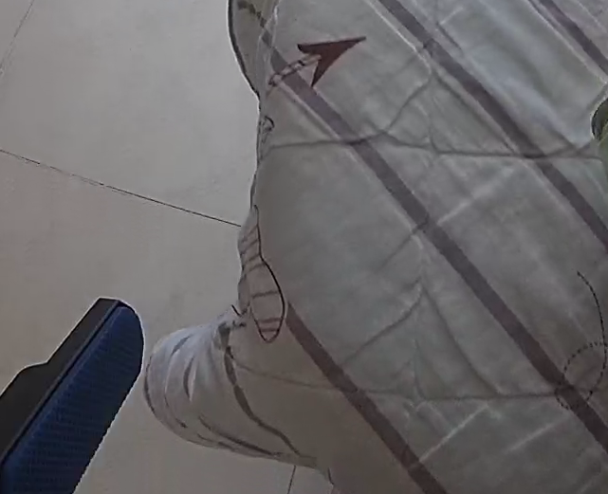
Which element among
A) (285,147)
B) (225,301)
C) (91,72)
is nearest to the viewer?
(285,147)

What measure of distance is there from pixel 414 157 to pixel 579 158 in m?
0.080

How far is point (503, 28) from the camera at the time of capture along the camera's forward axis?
26.2cm

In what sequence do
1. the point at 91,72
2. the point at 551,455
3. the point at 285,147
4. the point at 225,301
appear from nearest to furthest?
1. the point at 551,455
2. the point at 285,147
3. the point at 225,301
4. the point at 91,72

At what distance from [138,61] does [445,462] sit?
0.996m

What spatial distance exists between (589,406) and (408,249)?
0.354ft

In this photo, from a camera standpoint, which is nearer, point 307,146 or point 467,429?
point 467,429

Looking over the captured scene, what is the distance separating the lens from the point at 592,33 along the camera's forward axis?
262 millimetres

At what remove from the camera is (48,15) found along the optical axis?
42.12 inches

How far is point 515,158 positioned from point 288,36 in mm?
125

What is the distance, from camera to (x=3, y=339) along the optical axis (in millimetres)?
951

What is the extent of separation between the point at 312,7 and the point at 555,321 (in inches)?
7.46

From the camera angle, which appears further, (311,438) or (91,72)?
(91,72)

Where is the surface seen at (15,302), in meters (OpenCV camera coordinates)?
(-0.519, 0.120, 0.963)

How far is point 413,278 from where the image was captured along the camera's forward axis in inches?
9.51

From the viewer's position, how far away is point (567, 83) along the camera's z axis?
0.257 m

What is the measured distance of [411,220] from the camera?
24.6 centimetres

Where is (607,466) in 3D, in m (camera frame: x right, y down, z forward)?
(0.129, 0.104, 0.224)

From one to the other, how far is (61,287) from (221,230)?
30.8cm

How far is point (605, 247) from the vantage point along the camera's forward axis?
24.2cm

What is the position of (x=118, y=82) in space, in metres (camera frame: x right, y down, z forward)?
(-0.357, -0.295, 1.035)

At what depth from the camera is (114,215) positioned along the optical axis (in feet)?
3.242

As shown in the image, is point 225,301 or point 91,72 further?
point 91,72
